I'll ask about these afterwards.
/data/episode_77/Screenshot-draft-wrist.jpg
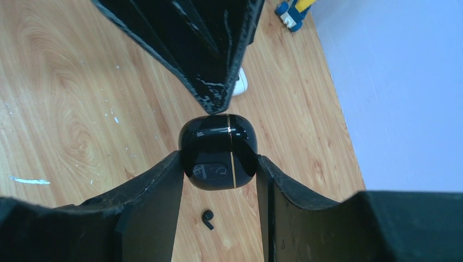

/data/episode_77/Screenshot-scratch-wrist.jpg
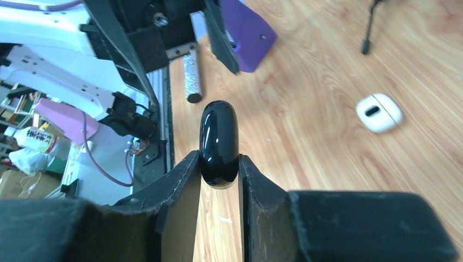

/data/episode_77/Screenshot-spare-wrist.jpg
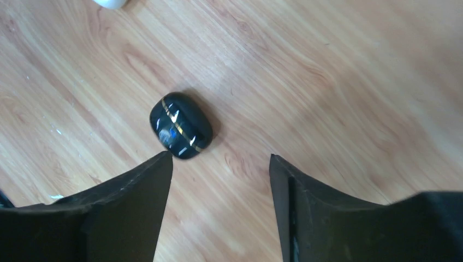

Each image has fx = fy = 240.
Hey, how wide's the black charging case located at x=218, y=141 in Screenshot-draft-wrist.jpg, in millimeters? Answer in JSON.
{"result_mm": 43}

